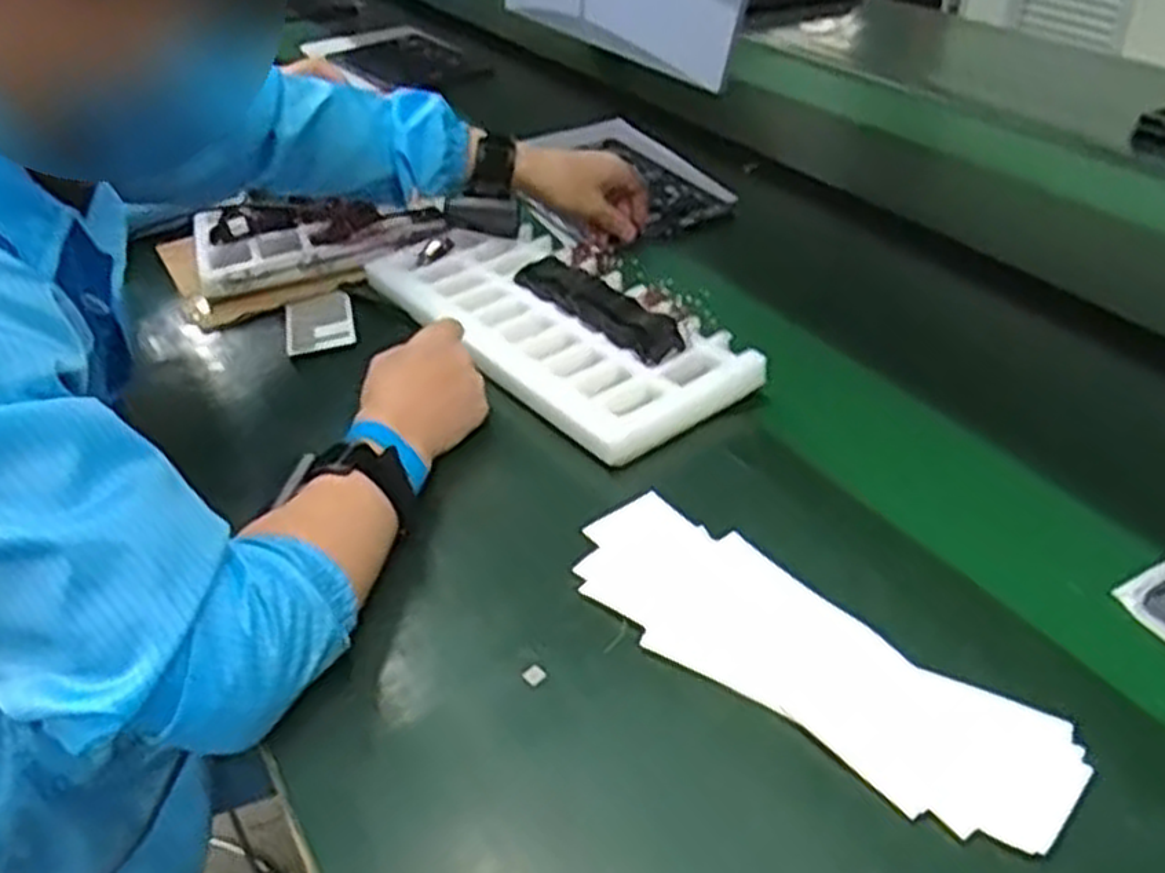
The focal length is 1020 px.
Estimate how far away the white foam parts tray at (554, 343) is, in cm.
85.7
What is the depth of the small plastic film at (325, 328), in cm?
91.5
